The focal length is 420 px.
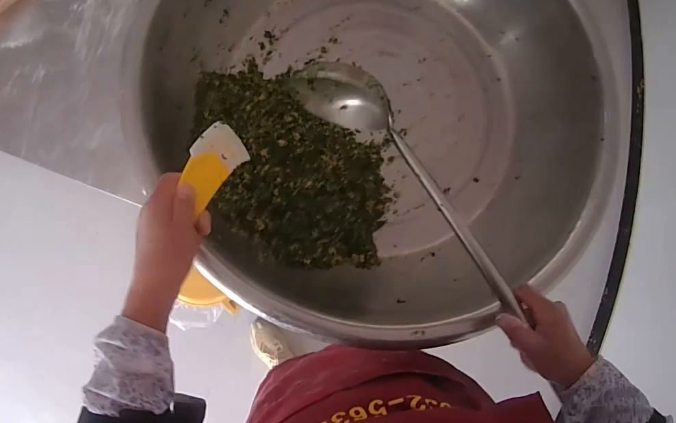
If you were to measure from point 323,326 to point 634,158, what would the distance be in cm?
122.9

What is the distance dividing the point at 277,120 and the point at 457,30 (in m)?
0.353

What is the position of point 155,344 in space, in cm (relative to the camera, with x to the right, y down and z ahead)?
(-13.7, 10.3, 28.9)

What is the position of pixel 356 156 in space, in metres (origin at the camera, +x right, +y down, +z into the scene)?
(0.029, -0.080, 0.617)

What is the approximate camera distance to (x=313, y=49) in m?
0.644

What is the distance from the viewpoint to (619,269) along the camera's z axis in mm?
1068

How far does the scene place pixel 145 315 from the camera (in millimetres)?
294

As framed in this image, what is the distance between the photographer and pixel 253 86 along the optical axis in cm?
59.8

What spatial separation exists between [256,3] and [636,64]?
133.5cm

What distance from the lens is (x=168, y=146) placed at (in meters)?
0.463

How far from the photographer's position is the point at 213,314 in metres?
0.913

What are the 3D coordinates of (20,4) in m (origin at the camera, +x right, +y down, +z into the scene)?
(-0.628, -0.439, 0.599)

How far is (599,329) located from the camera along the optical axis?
106.9 cm

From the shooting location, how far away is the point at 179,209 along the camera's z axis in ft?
1.104

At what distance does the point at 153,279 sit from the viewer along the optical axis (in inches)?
11.76
